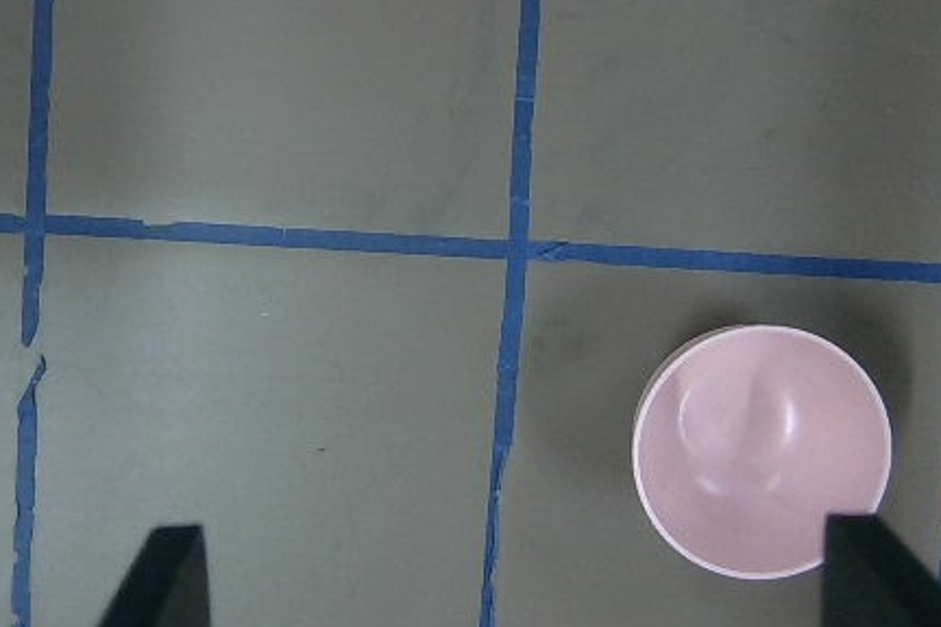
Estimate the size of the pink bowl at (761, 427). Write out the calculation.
Real size ≈ 12.2 cm
Opposite edges: (632, 451), (889, 451)
Size in pixels = 889 − 632 = 257 px
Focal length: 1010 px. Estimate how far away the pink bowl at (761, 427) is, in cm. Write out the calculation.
Depth = focal length × real size / size in pixels = 1010 × 12.2 / 257 = 47.9 cm
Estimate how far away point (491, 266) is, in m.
0.513
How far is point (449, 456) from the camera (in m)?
0.519
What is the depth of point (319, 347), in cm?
51.5
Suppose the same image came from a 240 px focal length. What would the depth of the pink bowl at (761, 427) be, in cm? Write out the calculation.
Depth = focal length × real size / size in pixels = 240 × 12.2 / 257 = 11.4 cm
